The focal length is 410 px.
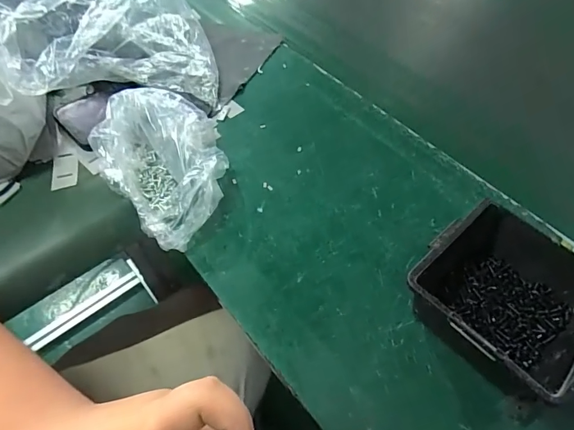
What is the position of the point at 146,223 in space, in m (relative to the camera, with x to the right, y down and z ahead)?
(-0.131, 0.008, 0.384)

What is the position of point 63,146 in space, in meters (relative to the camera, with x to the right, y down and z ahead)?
(-0.242, -0.074, 0.444)

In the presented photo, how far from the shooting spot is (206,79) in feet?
1.65

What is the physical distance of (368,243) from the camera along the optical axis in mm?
384

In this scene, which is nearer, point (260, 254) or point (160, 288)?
point (260, 254)

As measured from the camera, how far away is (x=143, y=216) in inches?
15.34

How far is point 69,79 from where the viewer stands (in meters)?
0.42

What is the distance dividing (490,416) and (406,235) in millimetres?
161

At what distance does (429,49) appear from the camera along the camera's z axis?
3.980 feet

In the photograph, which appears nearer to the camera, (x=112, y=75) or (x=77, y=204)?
(x=77, y=204)

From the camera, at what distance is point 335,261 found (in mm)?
372

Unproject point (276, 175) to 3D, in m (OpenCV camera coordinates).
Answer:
(-0.011, -0.041, 0.430)

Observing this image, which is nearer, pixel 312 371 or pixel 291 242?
pixel 312 371

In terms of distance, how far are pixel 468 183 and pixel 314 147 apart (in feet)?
0.54

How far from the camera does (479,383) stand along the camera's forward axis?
311mm

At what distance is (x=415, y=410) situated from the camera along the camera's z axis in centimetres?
30.3

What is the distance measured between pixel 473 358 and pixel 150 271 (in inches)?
15.29

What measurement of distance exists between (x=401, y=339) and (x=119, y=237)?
0.27 metres

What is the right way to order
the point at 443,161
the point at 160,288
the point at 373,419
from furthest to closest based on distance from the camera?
the point at 160,288 > the point at 443,161 > the point at 373,419

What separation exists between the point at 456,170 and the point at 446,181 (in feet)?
0.07

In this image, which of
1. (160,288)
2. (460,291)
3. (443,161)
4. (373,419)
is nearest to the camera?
(373,419)

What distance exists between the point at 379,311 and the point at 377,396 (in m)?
0.07

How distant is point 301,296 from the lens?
35.4 centimetres
